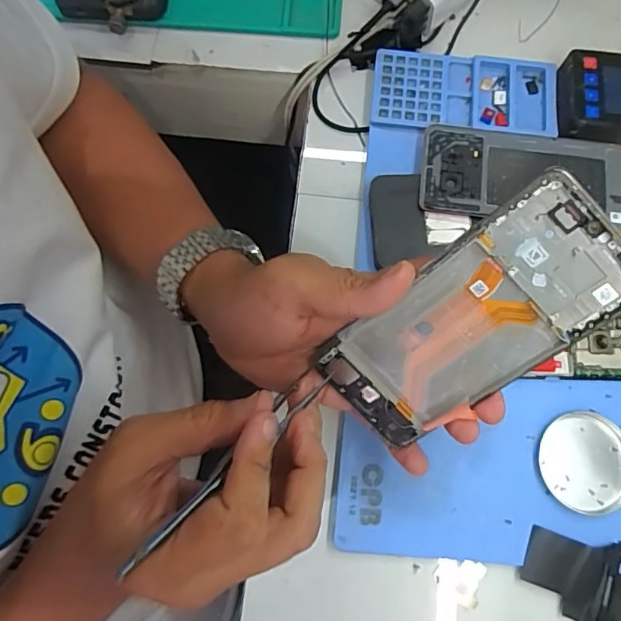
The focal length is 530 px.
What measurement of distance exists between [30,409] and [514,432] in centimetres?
30.5

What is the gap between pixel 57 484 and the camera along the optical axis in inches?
13.57

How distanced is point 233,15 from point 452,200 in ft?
0.860

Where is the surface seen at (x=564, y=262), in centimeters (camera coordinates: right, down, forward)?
(11.7, -2.2, 23.4)

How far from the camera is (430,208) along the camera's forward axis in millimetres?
384

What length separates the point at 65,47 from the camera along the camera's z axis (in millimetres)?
343

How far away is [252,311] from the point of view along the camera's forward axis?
267 millimetres

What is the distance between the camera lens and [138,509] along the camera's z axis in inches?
9.46

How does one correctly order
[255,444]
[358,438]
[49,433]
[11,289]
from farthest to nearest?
1. [358,438]
2. [49,433]
3. [11,289]
4. [255,444]

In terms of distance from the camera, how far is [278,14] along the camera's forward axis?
1.499ft

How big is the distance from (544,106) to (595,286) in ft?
0.811

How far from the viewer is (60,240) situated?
0.317 m

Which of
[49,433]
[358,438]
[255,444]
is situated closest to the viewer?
[255,444]

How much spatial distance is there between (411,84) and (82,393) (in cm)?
33.5

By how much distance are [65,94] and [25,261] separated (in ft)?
0.413

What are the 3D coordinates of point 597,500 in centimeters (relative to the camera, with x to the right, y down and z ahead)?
(19.1, 12.5, 34.5)

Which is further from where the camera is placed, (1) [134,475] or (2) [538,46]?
(2) [538,46]

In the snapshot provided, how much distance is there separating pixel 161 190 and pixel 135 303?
98 mm

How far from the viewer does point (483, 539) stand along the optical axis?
344mm

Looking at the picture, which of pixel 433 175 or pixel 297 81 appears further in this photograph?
pixel 297 81

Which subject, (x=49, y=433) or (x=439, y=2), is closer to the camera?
(x=49, y=433)

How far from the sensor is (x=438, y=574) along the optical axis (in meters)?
0.348

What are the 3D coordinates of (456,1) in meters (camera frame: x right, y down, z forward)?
(0.129, -0.274, 0.442)
